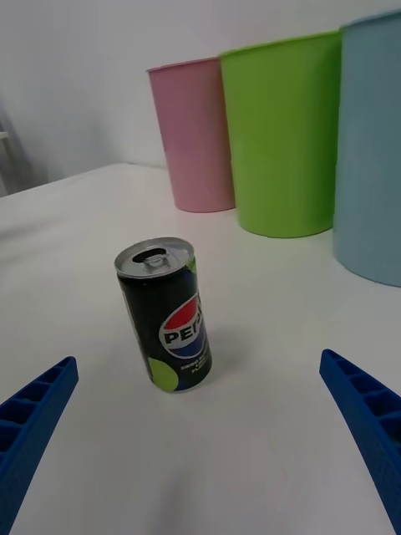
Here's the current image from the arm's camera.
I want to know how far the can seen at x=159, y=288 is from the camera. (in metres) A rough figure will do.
Approximately 0.20 m.

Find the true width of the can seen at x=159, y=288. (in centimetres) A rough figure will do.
Somewhere near 5 cm.

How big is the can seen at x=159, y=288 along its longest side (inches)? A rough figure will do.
Around 4 in, longest side.

